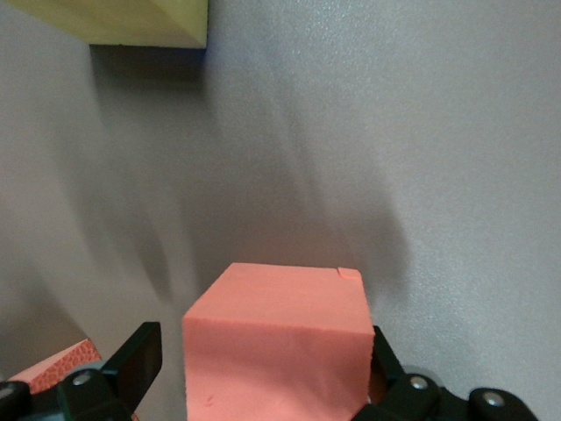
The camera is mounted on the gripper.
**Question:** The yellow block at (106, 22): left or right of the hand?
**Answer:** Left.

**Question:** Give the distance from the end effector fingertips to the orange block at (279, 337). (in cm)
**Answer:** ~6.2 centimeters.

